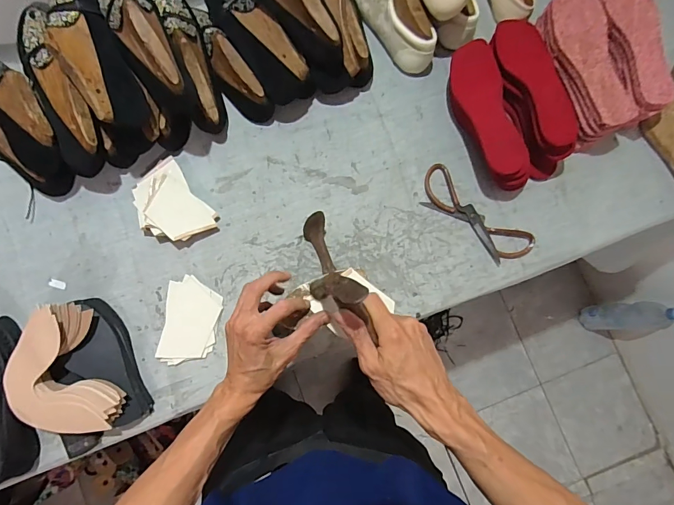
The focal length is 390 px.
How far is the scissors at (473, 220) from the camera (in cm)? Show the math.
Edge pixels: (424, 175), (526, 255)
Actual size across the line of sight ≈ 22.2 cm
Size in pixels = √((526 - 424)² + (255 - 175)²) = 130 px
Distance from the camera = focal length × actual size / size in pixels = 390 × 22.2 / 130 = 66.6 cm
